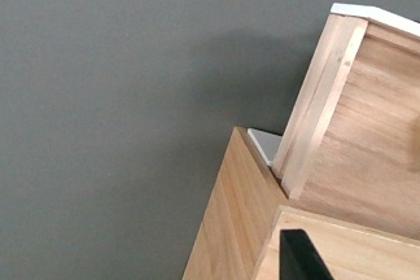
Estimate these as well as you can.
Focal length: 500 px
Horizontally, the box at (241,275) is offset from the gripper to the right.
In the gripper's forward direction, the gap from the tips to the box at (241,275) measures 24.0 cm.
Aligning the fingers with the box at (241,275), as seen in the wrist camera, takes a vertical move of 12.6 cm down.
